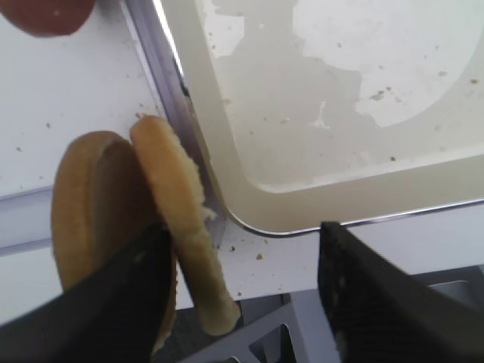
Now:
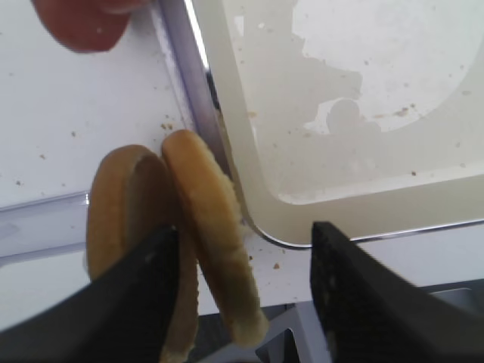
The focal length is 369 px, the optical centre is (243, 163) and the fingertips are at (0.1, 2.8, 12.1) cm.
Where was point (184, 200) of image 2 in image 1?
[148, 184]
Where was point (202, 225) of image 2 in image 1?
[163, 209]
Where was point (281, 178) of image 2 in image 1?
[260, 166]
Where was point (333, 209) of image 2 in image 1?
[317, 197]
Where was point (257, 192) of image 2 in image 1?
[234, 181]
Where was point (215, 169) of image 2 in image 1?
[179, 152]
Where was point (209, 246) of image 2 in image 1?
[171, 230]
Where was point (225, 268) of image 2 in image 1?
[186, 252]
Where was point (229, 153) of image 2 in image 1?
[200, 140]
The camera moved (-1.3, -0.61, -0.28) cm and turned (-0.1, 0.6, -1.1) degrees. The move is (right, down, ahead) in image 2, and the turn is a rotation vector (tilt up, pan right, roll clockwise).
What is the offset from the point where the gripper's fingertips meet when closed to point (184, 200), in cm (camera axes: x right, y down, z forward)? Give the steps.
Same point in image 1: (148, 184)
Lens distortion: small
With the camera's turn undone = (148, 184) rotated by (0.1, -0.6, 1.1) degrees = (143, 182)
Shift in x = 143 - 184 = -41 px
Pixels from centre = 143 - 243 = -100 px
Depth = (focal length × move right - pixels from centre × move ahead) / shift = (369 × (-1.3) - (-100) × (-0.28)) / (-41) = (-479.7 - 28) / (-41) = -507.7 / (-41) = 12.4 cm
Right of the camera = (x - centre x) × depth / focal length = (184 - 243) × 12.4 / 369 = -2.0 cm
Down from the camera = (y - centre y) × depth / focal length = (200 - 163) × 12.4 / 369 = 1.2 cm
From the fingertips = (right, down, depth) - fingertips = (-2.0, 1.2, 12.4) - (0.1, 2.8, 12.1) = (-2.1, -1.6, 0.3) cm
Would closing now pinch that exact spot? maybe
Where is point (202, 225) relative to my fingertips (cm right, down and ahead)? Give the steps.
Same point in image 1: (163, 209)
Lens distortion: small
With the camera's turn undone = (163, 209) rotated by (0.1, -0.6, 1.1) degrees = (158, 207)
Shift in x = 158 - 202 = -44 px
Pixels from centre = 158 - 243 = -85 px
Depth = (focal length × move right - pixels from centre × move ahead) / shift = (369 × (-1.3) - (-85) × (-0.28)) / (-44) = (-479.7 - 23.8) / (-44) = -503.5 / (-44) = 11.4 cm
Right of the camera = (x - centre x) × depth / focal length = (202 - 243) × 11.4 / 369 = -1.3 cm
Down from the camera = (y - centre y) × depth / focal length = (225 - 163) × 11.4 / 369 = 1.9 cm
From the fingertips = (right, down, depth) - fingertips = (-1.3, 1.9, 11.4) - (0.1, 2.8, 12.1) = (-1.4, -0.9, -0.7) cm
Would closing now pinch that exact spot? maybe
